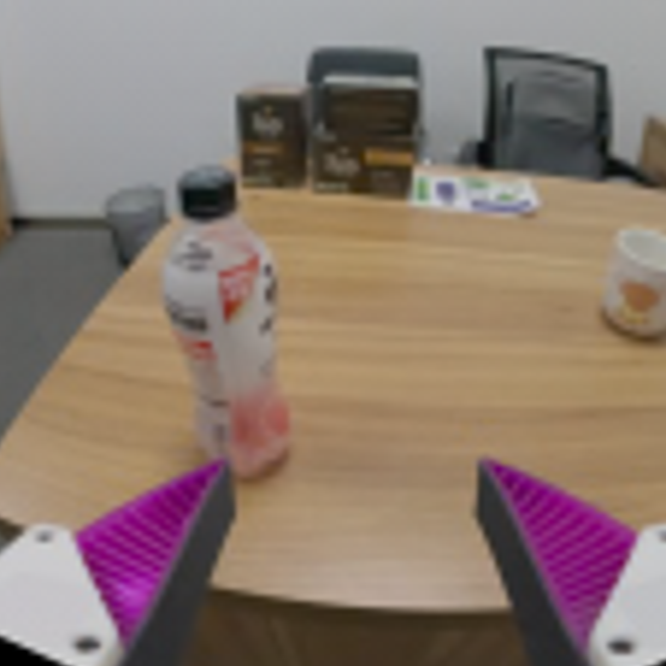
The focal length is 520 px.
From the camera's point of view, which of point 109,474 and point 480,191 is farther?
point 480,191

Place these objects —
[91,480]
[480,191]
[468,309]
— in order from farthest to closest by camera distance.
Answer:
[480,191] > [468,309] > [91,480]

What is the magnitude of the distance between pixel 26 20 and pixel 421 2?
66.81 inches

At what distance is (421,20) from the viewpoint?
158.5cm

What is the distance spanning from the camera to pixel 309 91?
2.286 feet

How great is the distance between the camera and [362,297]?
1.761 feet

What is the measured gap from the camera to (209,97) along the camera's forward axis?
1832mm

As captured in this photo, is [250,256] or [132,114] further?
[132,114]

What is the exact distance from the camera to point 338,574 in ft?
0.98

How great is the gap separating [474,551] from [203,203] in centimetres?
26.7

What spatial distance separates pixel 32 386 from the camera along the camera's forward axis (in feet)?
4.59

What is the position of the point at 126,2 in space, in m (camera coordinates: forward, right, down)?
(1.604, -0.843, -1.266)

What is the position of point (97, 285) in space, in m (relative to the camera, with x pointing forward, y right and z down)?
(1.850, -0.917, -0.163)

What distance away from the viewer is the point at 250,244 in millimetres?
271

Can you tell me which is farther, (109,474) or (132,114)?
(132,114)

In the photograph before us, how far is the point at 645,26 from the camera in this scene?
1445 millimetres

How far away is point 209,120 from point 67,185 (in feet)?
2.63

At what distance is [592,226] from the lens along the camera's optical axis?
0.68 meters

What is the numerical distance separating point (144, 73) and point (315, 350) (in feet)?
6.03

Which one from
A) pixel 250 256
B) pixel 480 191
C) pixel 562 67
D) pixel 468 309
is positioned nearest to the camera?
pixel 250 256

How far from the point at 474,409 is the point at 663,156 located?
4.612 feet

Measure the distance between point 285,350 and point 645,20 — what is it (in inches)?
77.47

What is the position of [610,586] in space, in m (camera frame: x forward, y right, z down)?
(0.085, 0.055, 0.054)
